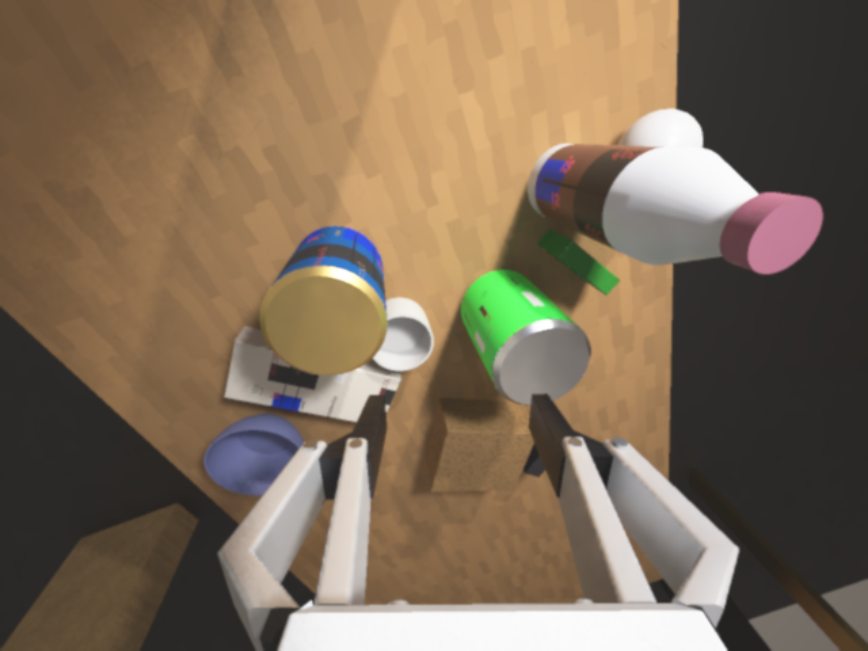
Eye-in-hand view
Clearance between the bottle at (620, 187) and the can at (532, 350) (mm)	53
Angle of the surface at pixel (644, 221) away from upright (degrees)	25
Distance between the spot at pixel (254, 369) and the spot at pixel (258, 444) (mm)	112
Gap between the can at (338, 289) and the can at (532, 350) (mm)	78
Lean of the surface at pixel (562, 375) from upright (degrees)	90
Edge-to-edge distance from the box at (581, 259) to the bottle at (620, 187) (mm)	8
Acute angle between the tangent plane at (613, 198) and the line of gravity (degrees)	0
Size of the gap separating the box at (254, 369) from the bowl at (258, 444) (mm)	15
